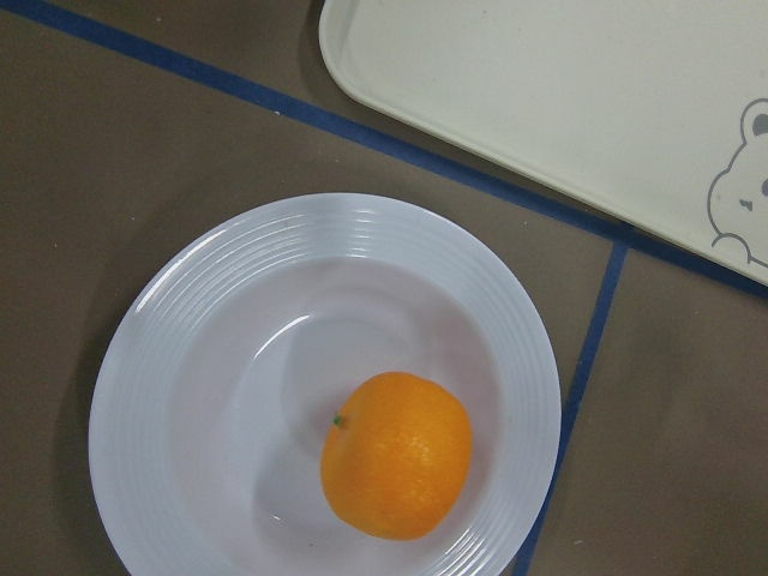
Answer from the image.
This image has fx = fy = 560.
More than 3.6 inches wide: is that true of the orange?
No
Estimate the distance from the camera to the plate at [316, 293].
Approximately 10.7 inches
